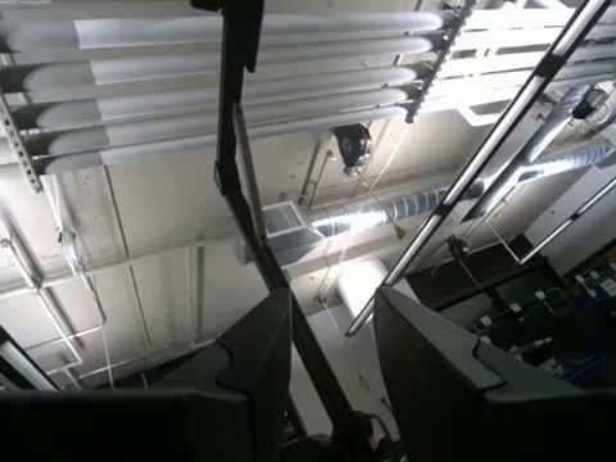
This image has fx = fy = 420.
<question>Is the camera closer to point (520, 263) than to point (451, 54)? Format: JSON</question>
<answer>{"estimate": false}</answer>
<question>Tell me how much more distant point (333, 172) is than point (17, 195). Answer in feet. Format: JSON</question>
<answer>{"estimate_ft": 3.3}</answer>
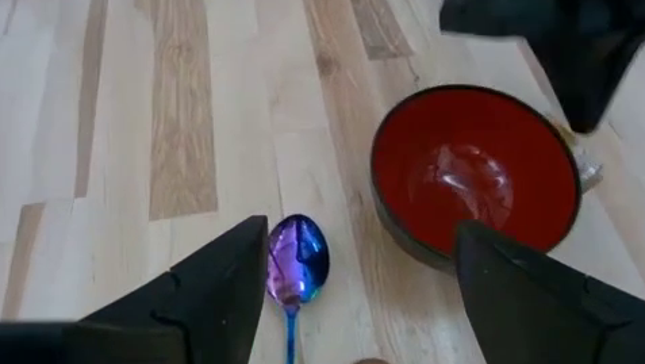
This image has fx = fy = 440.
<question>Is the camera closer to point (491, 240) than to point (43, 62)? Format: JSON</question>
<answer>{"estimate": true}</answer>
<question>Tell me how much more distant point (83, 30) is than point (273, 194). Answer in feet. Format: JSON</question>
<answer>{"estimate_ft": 0.2}</answer>
